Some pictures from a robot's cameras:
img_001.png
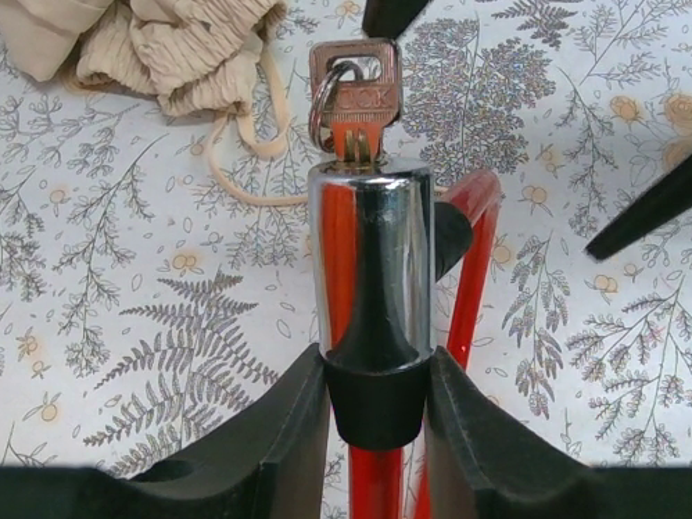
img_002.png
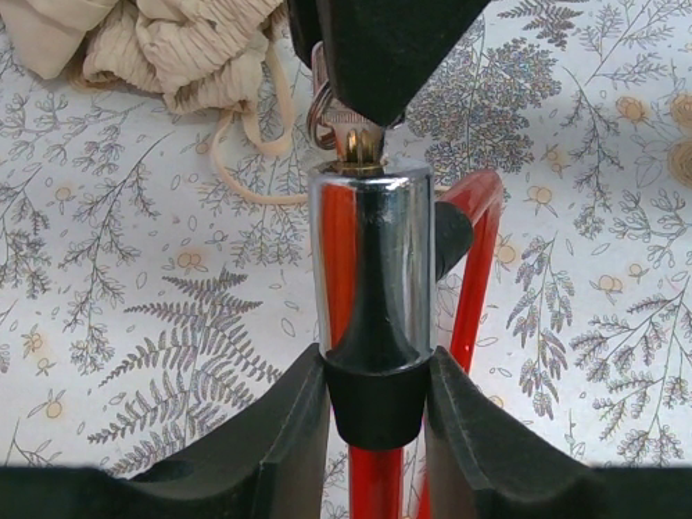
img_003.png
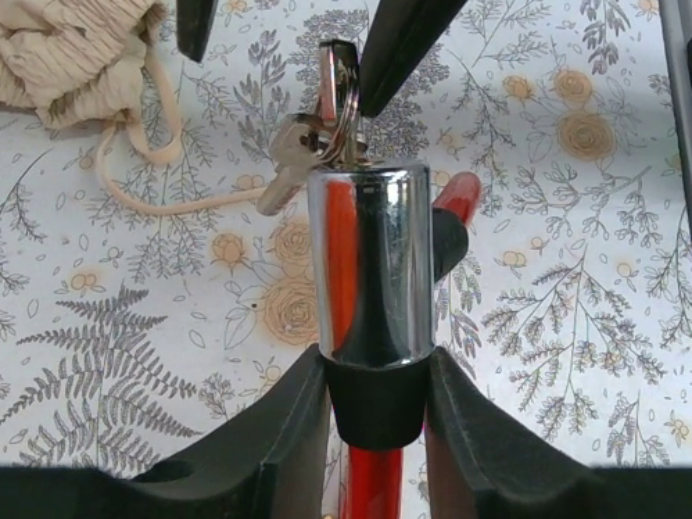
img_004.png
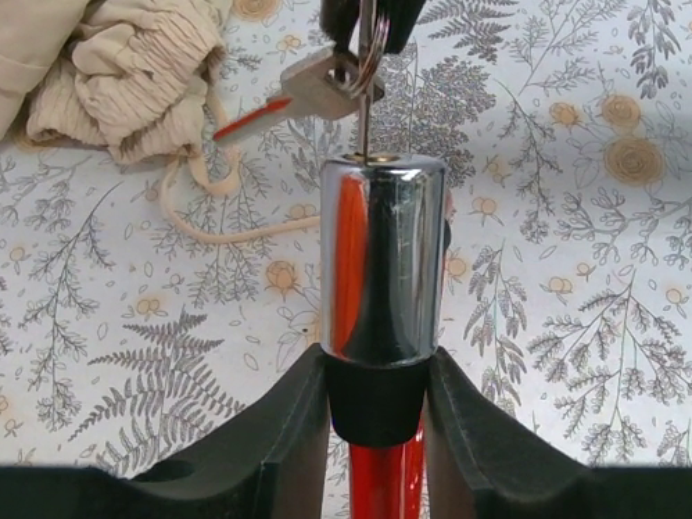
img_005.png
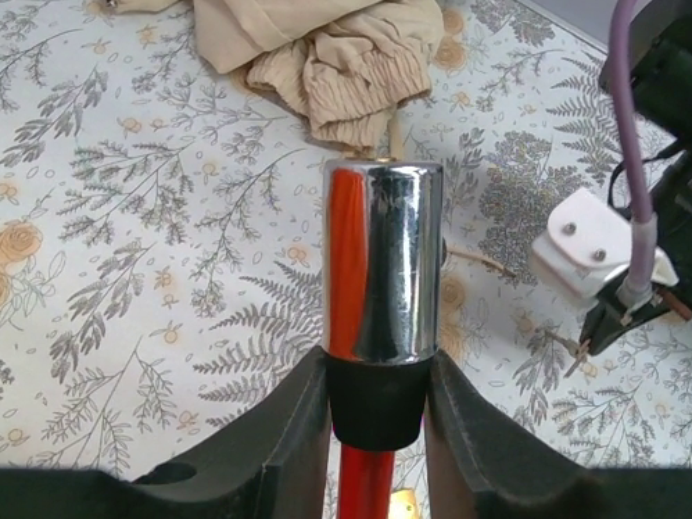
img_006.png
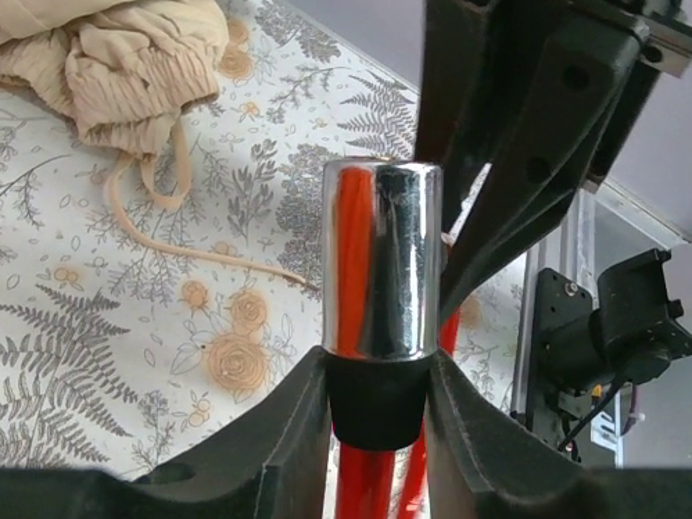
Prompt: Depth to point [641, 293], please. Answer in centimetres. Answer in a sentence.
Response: It's roughly 44.9 cm from the lens.

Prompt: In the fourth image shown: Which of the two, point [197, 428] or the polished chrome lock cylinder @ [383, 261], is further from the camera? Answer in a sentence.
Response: Point [197, 428] is the more distant one.

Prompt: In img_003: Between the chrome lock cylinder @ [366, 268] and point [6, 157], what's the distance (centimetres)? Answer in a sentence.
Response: My estimate is 34.1 cm.

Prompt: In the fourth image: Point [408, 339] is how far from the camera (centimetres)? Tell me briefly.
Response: Close to 11.9 cm.

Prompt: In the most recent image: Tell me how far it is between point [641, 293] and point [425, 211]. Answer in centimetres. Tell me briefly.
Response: Close to 40.1 cm.

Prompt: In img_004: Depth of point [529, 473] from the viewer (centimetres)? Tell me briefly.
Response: Estimated at 7.1 cm.

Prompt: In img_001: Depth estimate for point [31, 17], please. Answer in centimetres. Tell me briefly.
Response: 38.3 cm.

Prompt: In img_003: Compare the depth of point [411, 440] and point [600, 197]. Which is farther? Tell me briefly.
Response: Point [600, 197], I'd say.

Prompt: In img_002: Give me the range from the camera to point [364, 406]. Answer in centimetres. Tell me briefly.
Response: Looks like 12.2 cm.

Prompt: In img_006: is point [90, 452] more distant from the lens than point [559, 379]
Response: Nope.

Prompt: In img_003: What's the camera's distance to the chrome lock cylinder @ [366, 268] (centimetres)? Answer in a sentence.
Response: The depth is 11.4 cm.

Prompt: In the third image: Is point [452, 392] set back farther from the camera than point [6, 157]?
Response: Nope.

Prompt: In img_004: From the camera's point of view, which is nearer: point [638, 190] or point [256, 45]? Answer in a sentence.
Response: Pretty sure it's point [638, 190].

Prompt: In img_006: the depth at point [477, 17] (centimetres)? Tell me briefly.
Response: 16.7 cm, roughly.

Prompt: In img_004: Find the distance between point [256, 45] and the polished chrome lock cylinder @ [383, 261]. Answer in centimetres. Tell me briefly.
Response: Estimated: 38.0 cm.

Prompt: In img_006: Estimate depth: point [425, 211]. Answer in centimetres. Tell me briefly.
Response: 11.3 cm, roughly.

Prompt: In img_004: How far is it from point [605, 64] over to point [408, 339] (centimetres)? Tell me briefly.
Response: Straight line: 38.1 cm.

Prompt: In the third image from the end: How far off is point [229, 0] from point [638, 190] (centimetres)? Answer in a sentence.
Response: I get 31.1 cm.

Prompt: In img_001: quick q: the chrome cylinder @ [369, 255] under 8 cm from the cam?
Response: Nope.

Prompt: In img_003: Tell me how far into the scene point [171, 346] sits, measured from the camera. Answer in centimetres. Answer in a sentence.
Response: It's roughly 32.8 cm from the lens.

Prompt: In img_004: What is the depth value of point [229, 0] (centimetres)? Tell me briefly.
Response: 43.5 cm, roughly.

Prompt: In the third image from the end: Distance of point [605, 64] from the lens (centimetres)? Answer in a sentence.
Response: I'd estimate 42.0 cm.

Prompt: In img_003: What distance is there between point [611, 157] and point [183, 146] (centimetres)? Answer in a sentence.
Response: They're about 27.5 cm apart.

